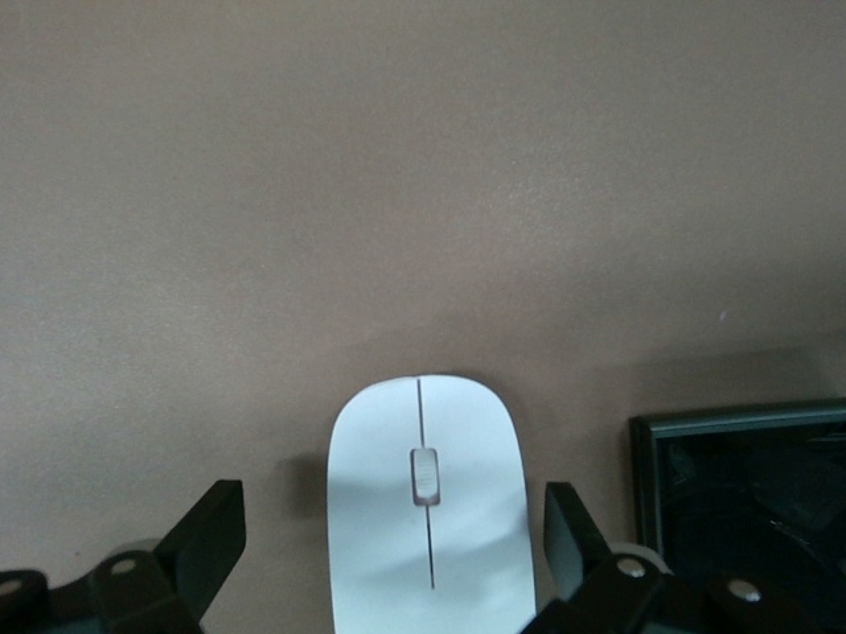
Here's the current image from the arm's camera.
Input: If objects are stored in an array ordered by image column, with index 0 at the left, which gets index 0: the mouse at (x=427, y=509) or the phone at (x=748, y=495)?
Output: the mouse
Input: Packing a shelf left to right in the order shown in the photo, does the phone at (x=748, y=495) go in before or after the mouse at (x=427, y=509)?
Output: after
